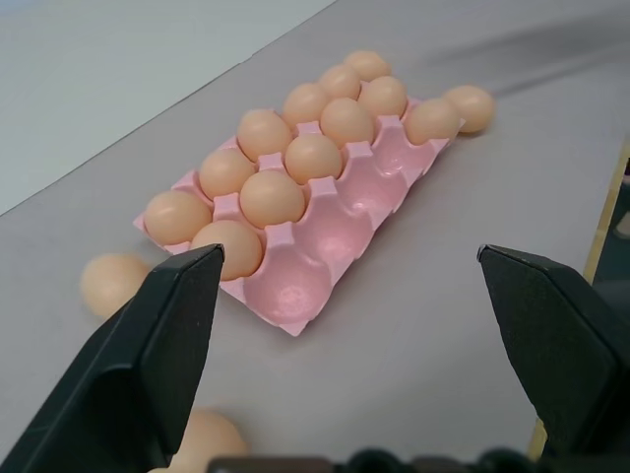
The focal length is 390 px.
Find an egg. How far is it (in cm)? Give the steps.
Position in the image: (272, 199)
Endpoints: (240, 204), (302, 191)
Span in the image = √((302 - 240)² + (204 - 191)²) = 63 px
True span ≈ 4.0 cm
Distance = focal length × true span / span in the image = 390 × 4.0 / 63 = 24.8 cm
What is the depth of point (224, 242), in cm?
22.0
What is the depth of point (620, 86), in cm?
35.8
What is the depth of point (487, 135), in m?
0.33
